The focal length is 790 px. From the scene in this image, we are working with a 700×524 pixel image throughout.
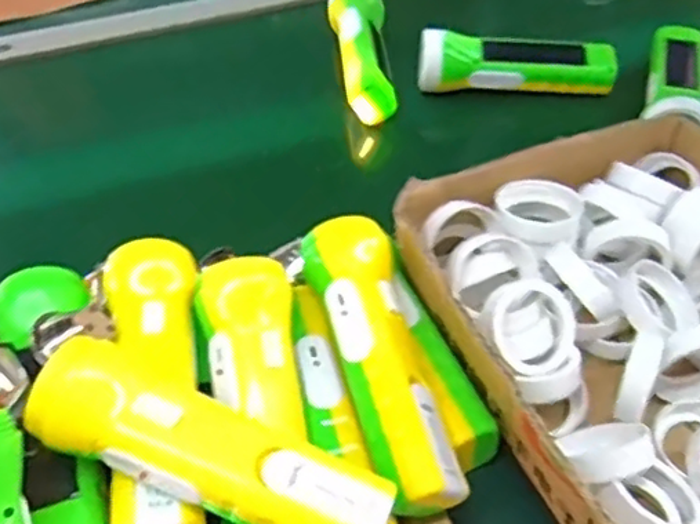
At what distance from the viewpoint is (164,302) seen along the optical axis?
1.395 feet

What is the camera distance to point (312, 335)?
17.76 inches

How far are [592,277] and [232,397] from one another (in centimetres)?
22.1

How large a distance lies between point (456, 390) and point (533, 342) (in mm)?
54

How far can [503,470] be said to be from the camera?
1.406ft

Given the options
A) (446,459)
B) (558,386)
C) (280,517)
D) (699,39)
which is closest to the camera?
(280,517)

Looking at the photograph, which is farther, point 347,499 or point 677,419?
point 677,419

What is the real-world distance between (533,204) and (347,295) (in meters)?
0.151

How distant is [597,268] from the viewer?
483 mm

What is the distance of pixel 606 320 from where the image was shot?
457mm

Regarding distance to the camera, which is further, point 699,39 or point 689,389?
point 699,39

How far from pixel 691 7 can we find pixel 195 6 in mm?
537

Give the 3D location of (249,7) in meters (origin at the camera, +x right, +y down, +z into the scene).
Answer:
(-0.107, -0.270, 0.837)

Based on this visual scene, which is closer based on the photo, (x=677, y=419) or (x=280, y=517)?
(x=280, y=517)

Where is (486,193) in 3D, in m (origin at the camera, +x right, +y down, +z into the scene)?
(0.087, -0.043, 0.500)

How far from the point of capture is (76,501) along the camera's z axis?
0.362m

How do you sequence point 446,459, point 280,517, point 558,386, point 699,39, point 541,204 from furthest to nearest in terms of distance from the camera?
point 699,39 > point 541,204 > point 558,386 > point 446,459 > point 280,517

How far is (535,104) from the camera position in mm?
709

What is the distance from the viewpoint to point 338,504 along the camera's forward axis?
1.122 ft

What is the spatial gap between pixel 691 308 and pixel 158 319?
12.43 inches

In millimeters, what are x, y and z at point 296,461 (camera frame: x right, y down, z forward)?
(-24, 89, 350)

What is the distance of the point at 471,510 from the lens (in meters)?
0.417

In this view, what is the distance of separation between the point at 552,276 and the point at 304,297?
15.3cm
